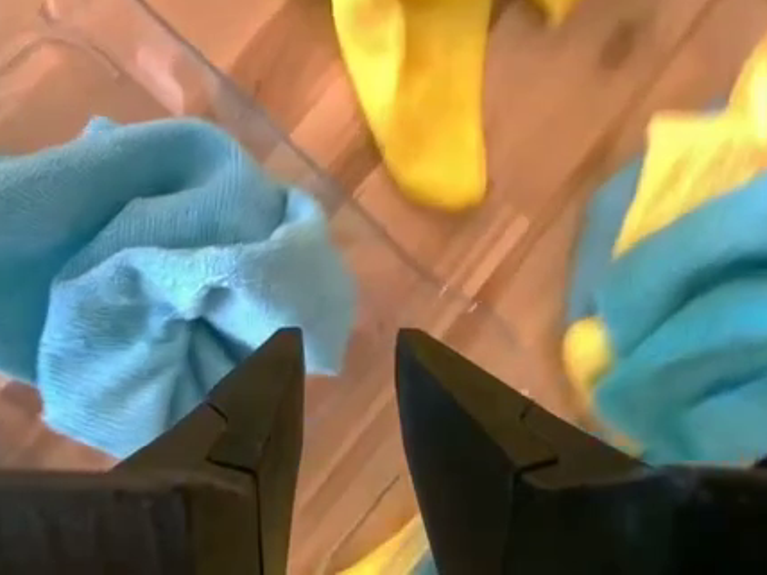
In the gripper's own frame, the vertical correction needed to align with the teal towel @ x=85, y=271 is 1.0in down.
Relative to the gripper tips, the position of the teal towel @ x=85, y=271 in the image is higher.
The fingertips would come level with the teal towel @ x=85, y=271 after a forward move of 4.4in.
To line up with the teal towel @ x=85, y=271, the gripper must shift left.
